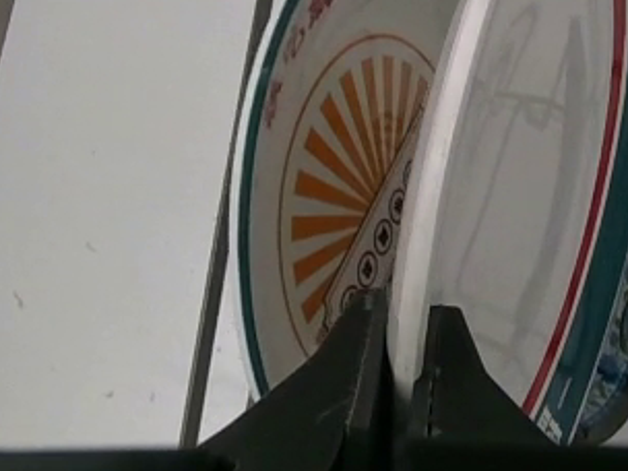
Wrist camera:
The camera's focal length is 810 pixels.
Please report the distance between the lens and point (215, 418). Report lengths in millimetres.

Maybe 401 millimetres.

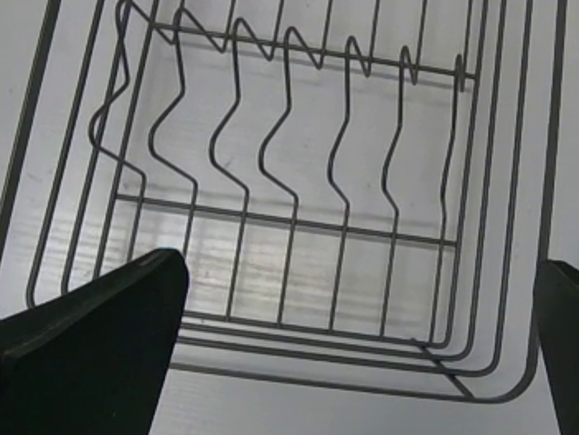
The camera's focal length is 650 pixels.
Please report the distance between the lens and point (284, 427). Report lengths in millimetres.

Maybe 393 millimetres.

